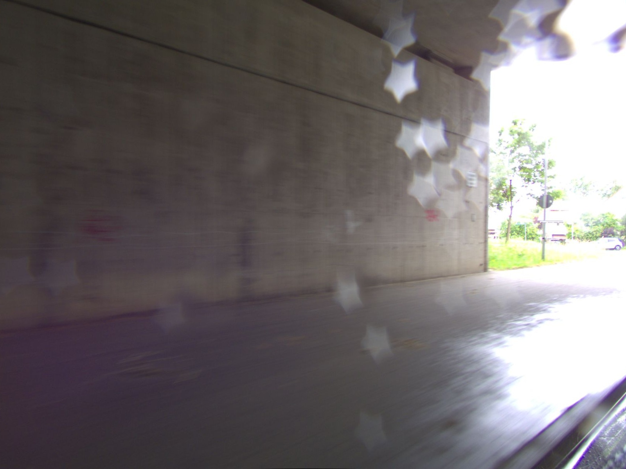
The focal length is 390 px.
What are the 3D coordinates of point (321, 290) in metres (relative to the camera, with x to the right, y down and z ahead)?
(0.17, 1.09, 7.82)

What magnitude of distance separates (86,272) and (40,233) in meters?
0.72

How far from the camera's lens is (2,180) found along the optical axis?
457 cm

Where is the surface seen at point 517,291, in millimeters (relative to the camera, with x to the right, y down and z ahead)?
(4399, 1184, 8414)

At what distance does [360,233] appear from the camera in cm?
859

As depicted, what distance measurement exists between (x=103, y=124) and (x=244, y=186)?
230cm

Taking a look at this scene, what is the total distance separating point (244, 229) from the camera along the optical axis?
22.0ft

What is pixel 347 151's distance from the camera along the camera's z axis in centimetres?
826

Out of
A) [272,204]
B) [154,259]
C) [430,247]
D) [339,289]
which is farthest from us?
[430,247]

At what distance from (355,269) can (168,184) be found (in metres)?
4.39

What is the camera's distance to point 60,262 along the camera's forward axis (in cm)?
498

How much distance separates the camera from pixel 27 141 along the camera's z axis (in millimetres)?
4699

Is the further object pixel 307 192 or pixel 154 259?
pixel 307 192

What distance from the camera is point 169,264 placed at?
588 cm

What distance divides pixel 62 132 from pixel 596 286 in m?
11.4

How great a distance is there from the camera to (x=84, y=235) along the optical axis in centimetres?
513

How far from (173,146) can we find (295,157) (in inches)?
92.5

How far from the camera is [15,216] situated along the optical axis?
4645mm

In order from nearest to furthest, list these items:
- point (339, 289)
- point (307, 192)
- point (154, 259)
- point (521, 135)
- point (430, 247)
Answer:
point (154, 259)
point (307, 192)
point (339, 289)
point (430, 247)
point (521, 135)

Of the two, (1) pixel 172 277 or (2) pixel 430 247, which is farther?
(2) pixel 430 247

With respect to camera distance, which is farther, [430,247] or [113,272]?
[430,247]

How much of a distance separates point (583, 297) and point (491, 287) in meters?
1.74

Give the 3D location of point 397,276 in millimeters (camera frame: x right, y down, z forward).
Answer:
(2056, 972, 9455)
